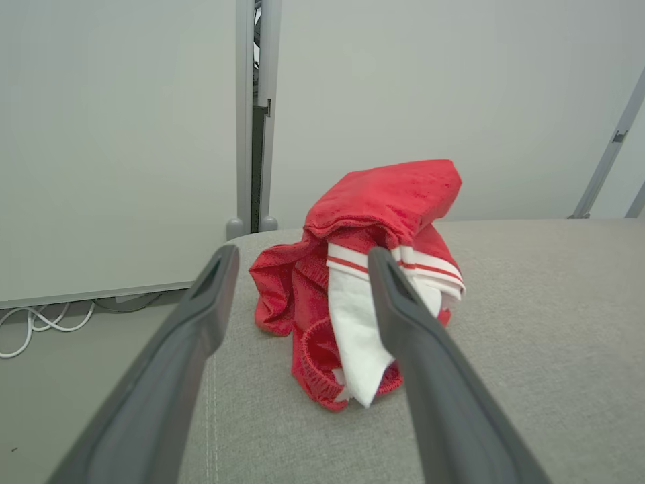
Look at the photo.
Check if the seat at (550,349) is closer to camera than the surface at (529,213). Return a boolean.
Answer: true
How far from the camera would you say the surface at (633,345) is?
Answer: 32.4 cm or so.
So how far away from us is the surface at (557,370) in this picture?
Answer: It's 28.4 cm away.
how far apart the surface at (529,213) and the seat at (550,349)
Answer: Straight line: 92.1 cm.
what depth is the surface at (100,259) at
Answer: Looks like 68.0 cm.
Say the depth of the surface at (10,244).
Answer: The depth is 60.1 cm.
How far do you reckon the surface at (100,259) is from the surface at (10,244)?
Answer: Somewhere around 16.2 cm.
